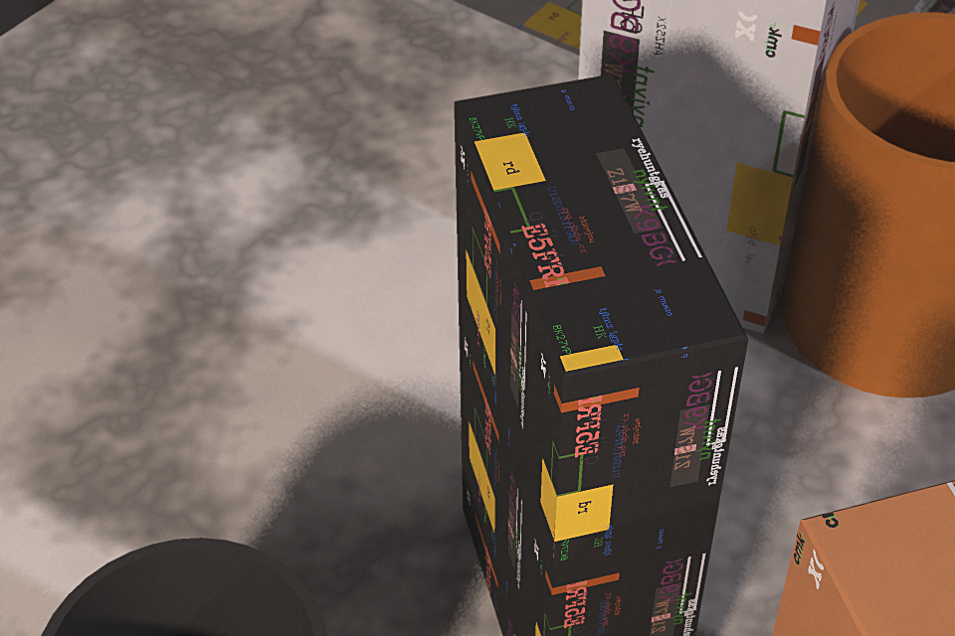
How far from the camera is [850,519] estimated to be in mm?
321

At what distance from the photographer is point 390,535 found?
494 mm

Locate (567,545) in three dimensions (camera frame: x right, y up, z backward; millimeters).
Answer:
(21, -52, -365)

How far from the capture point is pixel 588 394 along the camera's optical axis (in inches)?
12.84

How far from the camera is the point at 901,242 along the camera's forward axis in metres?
0.482

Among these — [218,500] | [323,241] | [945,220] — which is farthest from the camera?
[323,241]

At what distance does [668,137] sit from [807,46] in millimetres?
61

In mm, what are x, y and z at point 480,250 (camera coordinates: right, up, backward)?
(1, 16, -382)

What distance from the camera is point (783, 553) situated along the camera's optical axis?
19.25 inches

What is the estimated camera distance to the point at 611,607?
1.279 ft

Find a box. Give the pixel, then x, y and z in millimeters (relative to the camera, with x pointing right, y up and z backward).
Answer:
[586,368], at (22, -10, -321)

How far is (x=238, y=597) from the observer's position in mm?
406

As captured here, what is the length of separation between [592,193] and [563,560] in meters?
0.085

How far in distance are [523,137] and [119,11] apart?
1.184 ft

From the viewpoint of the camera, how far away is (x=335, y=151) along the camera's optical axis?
2.022 ft

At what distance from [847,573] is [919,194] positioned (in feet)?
0.608

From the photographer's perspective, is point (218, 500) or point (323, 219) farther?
point (323, 219)

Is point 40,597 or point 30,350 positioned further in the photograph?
point 30,350
